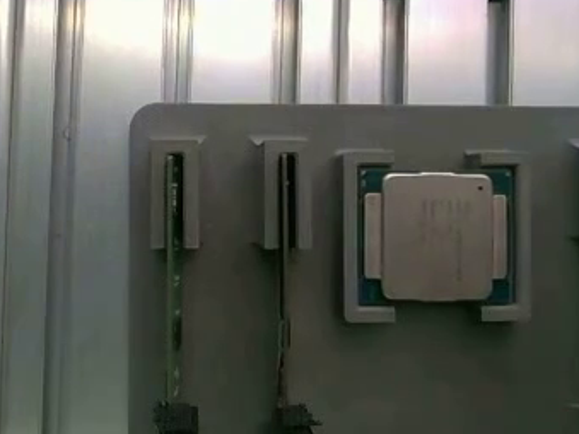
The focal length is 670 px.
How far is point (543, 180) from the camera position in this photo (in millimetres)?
256

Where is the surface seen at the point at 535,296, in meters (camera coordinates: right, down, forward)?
(0.087, 0.028, 0.255)

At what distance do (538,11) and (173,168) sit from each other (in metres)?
0.153

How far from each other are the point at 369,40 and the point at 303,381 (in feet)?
0.414

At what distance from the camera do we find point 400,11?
0.842ft

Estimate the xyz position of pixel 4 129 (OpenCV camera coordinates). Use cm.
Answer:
(-10.3, -3.2, 23.1)

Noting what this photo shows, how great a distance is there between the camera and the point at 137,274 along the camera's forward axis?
235 millimetres

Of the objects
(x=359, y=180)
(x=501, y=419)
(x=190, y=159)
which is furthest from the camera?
(x=501, y=419)

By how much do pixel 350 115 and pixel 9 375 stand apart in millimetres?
154

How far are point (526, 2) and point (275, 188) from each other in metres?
0.126

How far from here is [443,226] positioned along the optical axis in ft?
0.771

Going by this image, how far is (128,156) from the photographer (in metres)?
0.233

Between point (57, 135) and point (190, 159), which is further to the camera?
point (57, 135)

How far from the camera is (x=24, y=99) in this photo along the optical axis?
0.761 feet

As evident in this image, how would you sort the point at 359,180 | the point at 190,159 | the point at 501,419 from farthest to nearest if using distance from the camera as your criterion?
the point at 501,419 > the point at 359,180 > the point at 190,159

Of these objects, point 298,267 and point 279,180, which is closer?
point 279,180

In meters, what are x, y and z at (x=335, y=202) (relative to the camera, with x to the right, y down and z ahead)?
(0.016, -0.005, 0.241)

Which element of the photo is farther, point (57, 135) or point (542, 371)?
point (542, 371)

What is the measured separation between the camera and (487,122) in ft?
0.828

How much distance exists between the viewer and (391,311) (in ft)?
0.773

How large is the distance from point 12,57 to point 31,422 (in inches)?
5.21

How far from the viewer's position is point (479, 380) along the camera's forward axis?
25.3cm

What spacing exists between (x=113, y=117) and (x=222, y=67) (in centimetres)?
4.4
